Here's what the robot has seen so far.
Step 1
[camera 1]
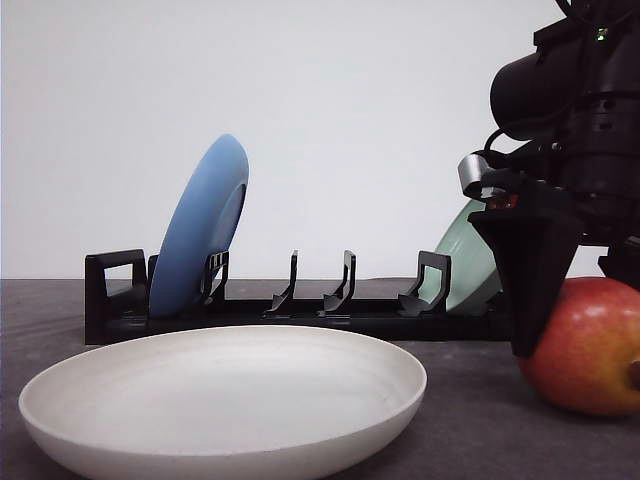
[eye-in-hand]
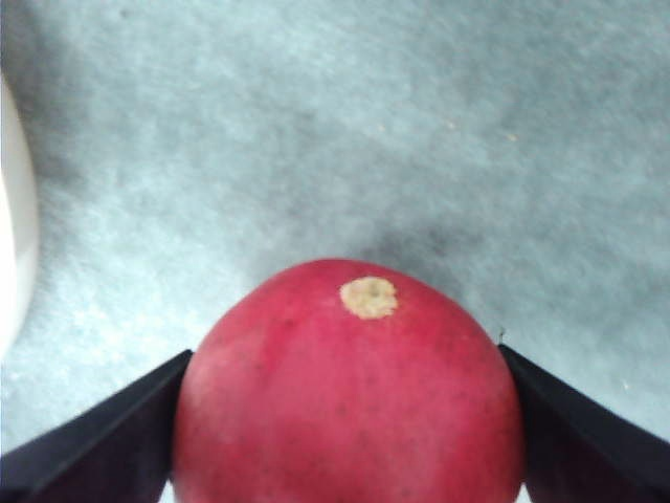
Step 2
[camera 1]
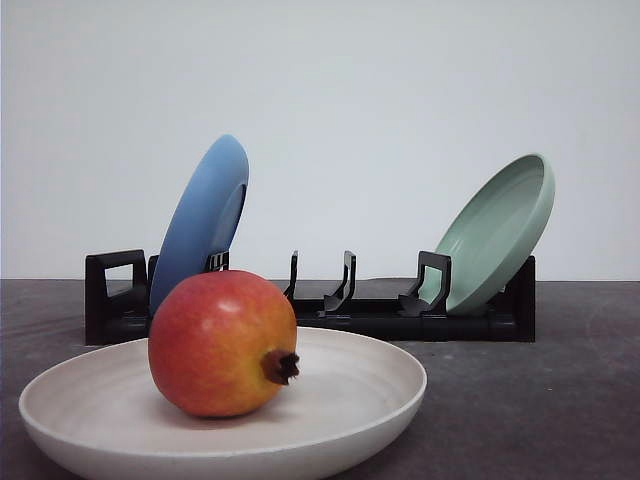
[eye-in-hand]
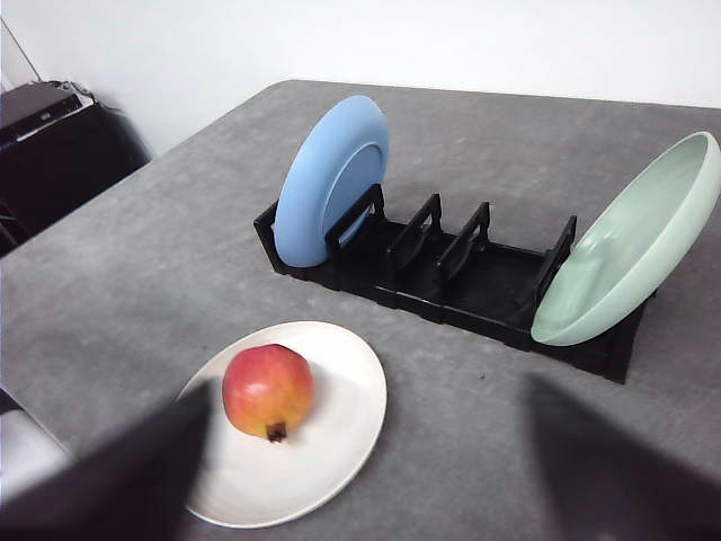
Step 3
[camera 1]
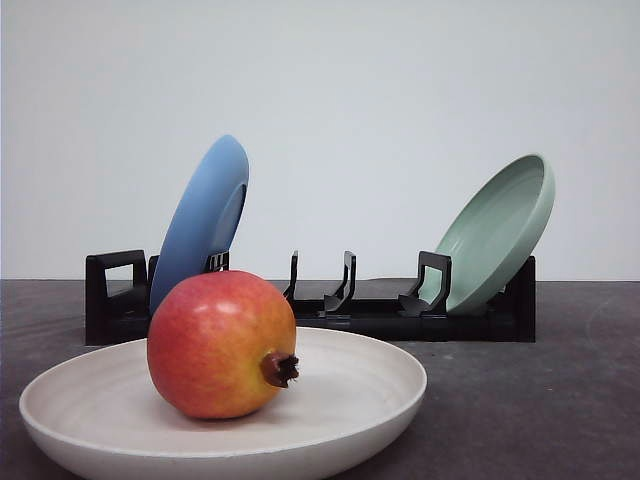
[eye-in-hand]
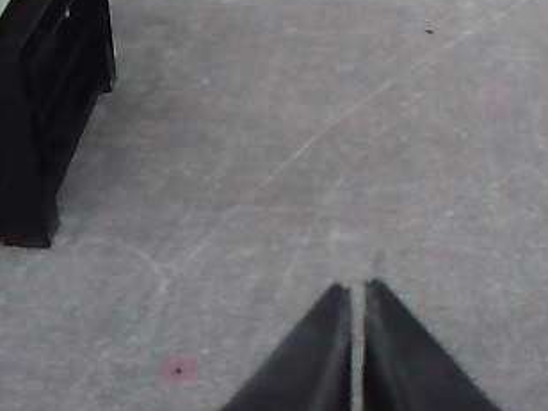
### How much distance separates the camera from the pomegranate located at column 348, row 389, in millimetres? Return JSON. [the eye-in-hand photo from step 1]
{"answer_mm": 78}

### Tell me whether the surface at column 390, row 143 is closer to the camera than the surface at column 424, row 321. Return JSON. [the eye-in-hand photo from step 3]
{"answer": false}

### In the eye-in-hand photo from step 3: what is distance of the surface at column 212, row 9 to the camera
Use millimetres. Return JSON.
{"answer_mm": 450}

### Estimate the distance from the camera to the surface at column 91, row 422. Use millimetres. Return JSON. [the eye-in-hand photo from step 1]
{"answer_mm": 79}

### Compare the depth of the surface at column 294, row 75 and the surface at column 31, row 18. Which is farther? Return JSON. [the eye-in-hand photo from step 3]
{"answer": "surface at column 294, row 75"}

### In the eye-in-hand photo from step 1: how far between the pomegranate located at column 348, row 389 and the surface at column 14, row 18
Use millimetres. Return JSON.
{"answer_mm": 143}

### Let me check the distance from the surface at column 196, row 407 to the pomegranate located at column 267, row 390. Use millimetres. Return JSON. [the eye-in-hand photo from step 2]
{"answer_mm": 318}

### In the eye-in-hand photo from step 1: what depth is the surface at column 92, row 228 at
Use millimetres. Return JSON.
{"answer_mm": 155}

